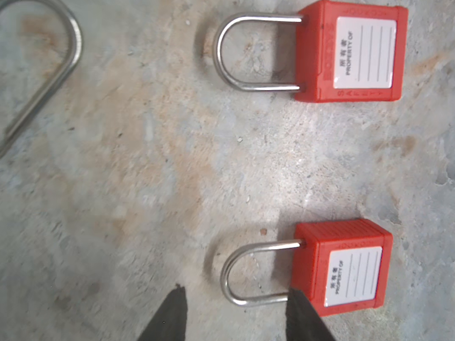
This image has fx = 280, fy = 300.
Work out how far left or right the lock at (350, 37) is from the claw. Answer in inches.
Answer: 2.0 inches to the right
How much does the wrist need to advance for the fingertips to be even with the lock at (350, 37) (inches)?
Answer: 2.5 inches
